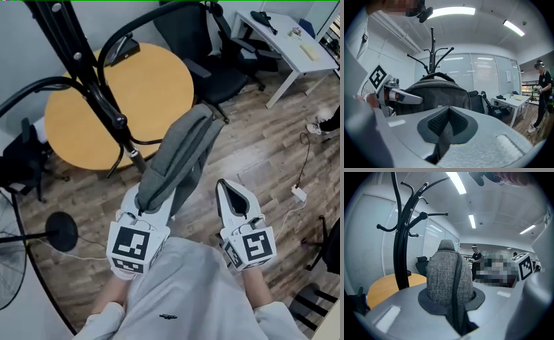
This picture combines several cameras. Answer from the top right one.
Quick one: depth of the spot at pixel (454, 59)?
5.2 ft
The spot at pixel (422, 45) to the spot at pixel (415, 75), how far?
4.6 ft
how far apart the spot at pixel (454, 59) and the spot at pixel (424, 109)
5.5 ft
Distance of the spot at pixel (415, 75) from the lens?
5.7 ft
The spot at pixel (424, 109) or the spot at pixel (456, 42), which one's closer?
The spot at pixel (424, 109)
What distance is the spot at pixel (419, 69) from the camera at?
5.7 ft
